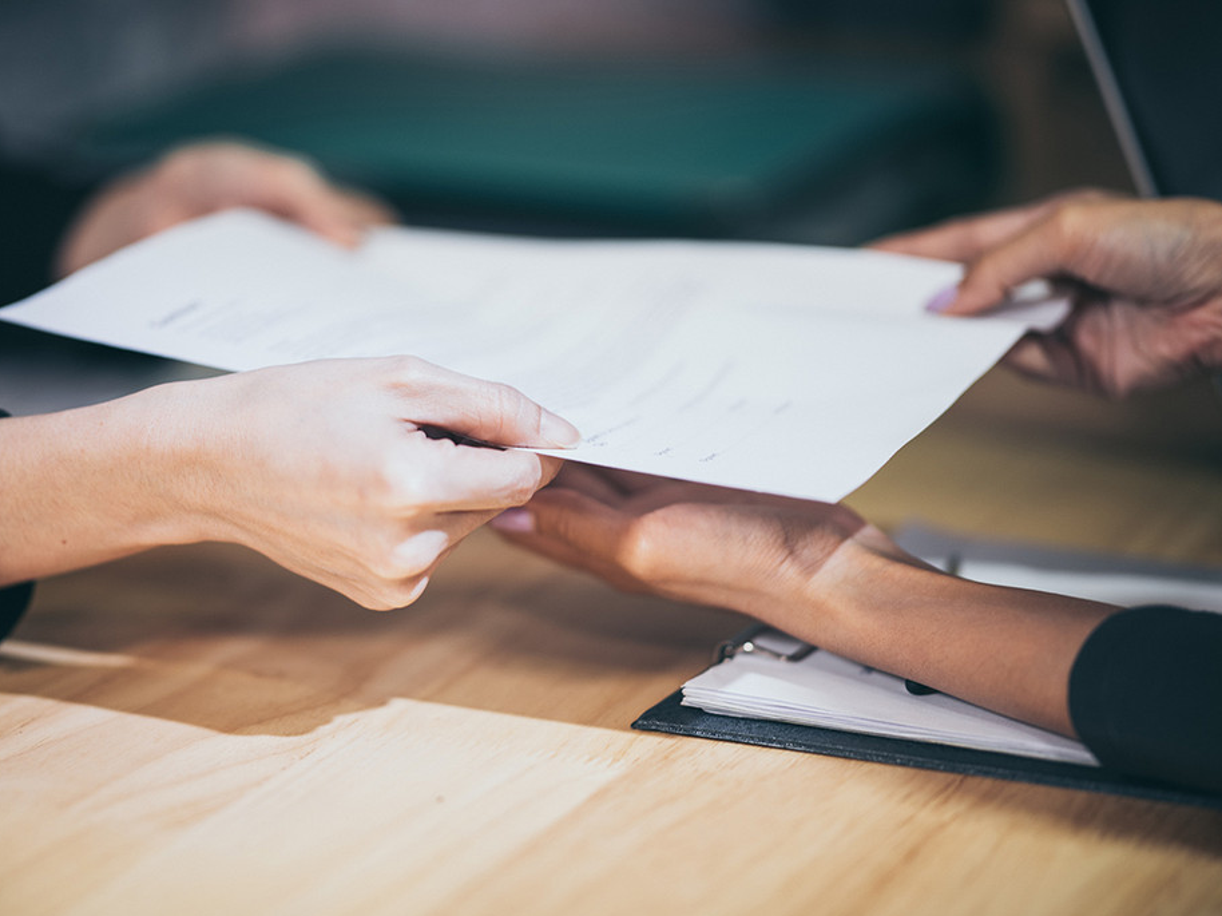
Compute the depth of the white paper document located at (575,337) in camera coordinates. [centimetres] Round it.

The depth is 59 cm.

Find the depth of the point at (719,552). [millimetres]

Somewhere near 527 mm.

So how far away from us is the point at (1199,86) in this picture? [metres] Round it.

Maybe 0.64 m.

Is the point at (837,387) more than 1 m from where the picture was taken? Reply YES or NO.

NO.

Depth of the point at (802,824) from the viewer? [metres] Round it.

0.47 m or so.

